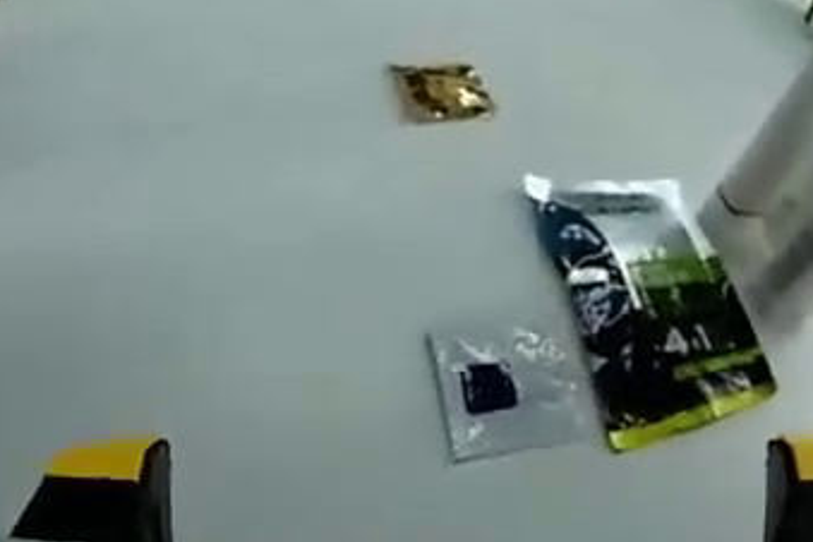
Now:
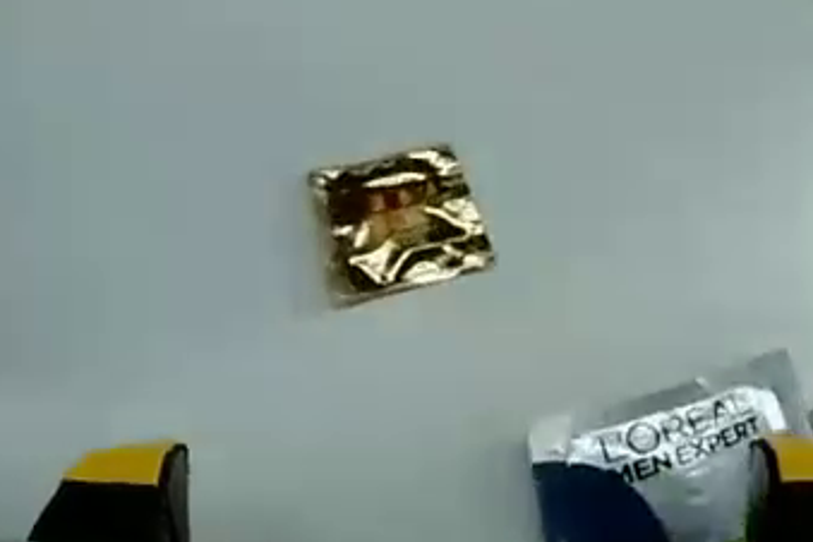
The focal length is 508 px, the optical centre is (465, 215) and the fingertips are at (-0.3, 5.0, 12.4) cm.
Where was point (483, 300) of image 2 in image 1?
[493, 130]
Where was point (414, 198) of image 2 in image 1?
[453, 83]
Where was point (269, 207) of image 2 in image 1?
[365, 79]
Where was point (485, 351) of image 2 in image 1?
[496, 150]
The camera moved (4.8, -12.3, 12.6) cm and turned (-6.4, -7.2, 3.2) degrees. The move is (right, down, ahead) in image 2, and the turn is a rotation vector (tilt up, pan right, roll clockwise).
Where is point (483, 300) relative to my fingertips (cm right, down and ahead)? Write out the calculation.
Match in image 1: (493, 130)
Lens distortion: small
Without the rotation = (493, 130) rotated by (6.4, 7.2, -3.2) degrees = (553, 65)
Shift in y = 65 − 300 = -235 px
Pixels from centre = 65 − 215 = -150 px
Depth = (focal length × move down − pixels from centre × move ahead) / shift = (508 × (-12.3) − (-150) × 12.6) / (-235) = (-6248.4 − (-1890)) / (-235) = -4358.4 / (-235) = 18.5 cm
Right of the camera = (x − centre x) × depth / focal length = (483 − 465) × 18.5 / 508 = 0.7 cm
Down from the camera = (y − centre y) × depth / focal length = (300 − 215) × 18.5 / 508 = 3.1 cm
Offset = (right, down, depth) − fingertips = (0.7, 3.1, 18.5) − (-0.3, 5.0, 12.4) = (1.0, -1.9, 6.1) cm
Would closing now pinch that exact spot? no
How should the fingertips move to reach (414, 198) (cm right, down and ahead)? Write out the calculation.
Match in image 1: (453, 83)
Lens distortion: small
Without the rotation = (453, 83) rotated by (6.4, 7.2, -3.2) degrees = (508, 19)
Shift in y = 19 − 198 = -179 px
Pixels from centre = 19 − 215 = -196 px
Depth = (focal length × move down − pixels from centre × move ahead) / shift = (508 × (-12.3) − (-196) × 12.6) / (-179) = (-6248.4 − (-2469.6)) / (-179) = -3778.8 / (-179) = 21.1 cm
Right of the camera = (x − centre x) × depth / focal length = (414 − 465) × 21.1 / 508 = -2.1 cm
Down from the camera = (y − centre y) × depth / focal length = (198 − 215) × 21.1 / 508 = -0.7 cm
Offset = (right, down, depth) − fingertips = (-2.1, -0.7, 21.1) − (-0.3, 5.0, 12.4) = (-1.8, -5.7, 8.7) cm
Would closing now pinch that exact spot? no
